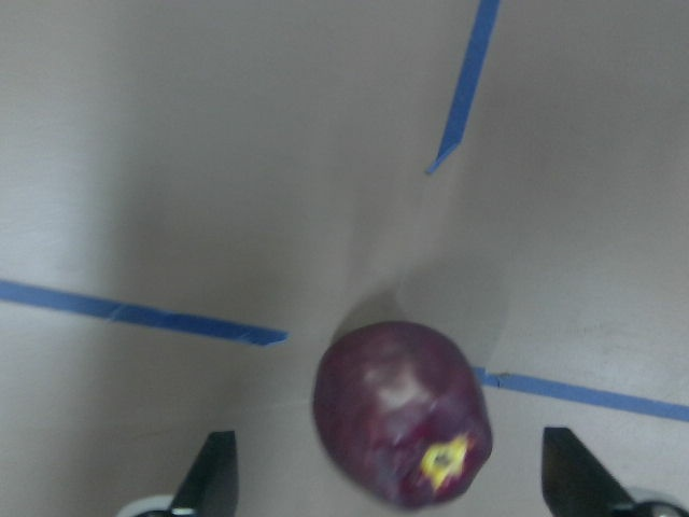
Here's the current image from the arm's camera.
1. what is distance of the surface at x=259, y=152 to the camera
Maybe 25.8 cm.
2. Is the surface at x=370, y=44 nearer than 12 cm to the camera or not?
No.
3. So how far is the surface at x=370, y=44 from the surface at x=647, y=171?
~17.1 cm
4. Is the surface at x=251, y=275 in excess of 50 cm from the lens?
No.
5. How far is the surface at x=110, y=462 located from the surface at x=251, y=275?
13.8 cm
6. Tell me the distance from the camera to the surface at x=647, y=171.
It's about 28.2 cm away.
